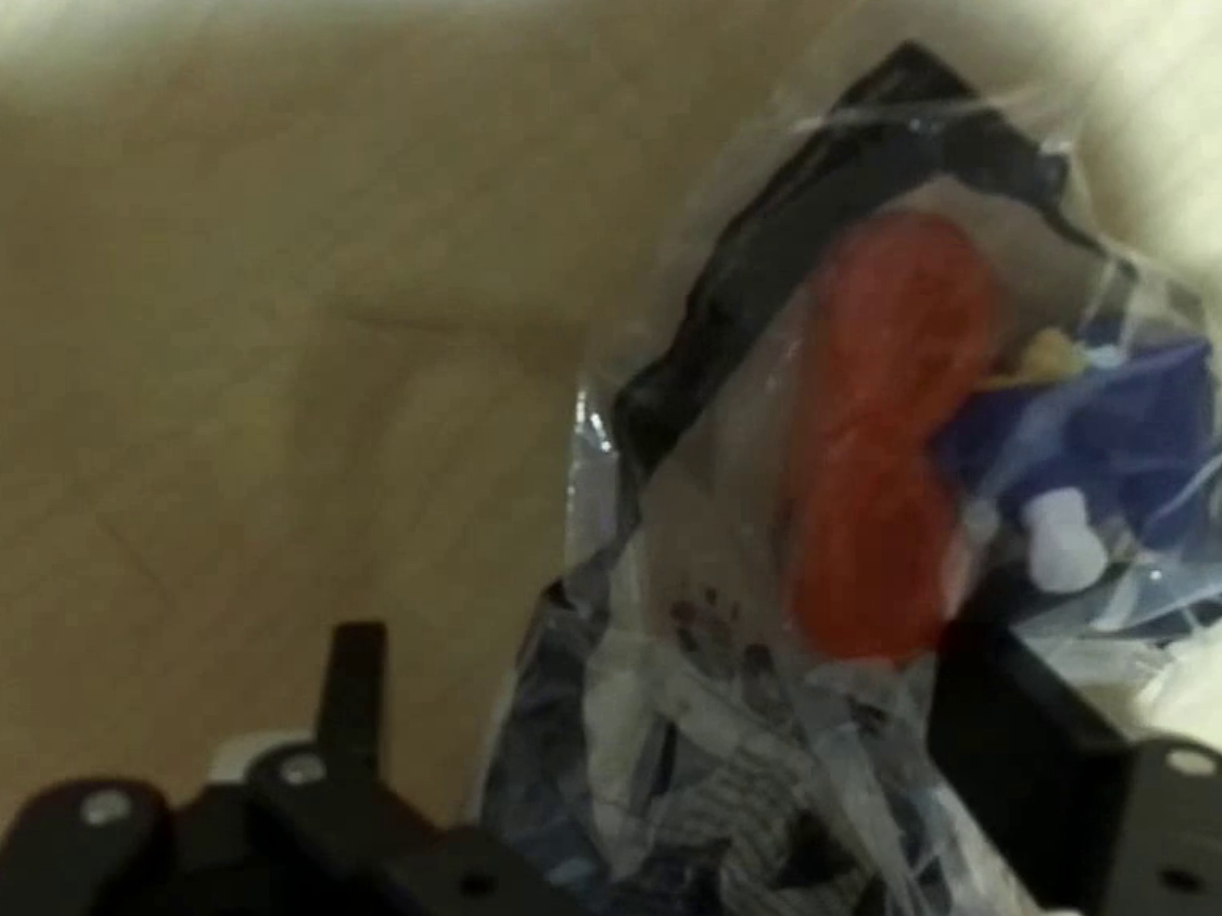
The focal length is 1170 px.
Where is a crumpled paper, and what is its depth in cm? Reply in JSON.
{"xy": [870, 451], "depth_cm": 14.4}
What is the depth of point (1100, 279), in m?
0.142
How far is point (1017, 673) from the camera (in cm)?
14.2
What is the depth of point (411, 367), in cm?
19.7
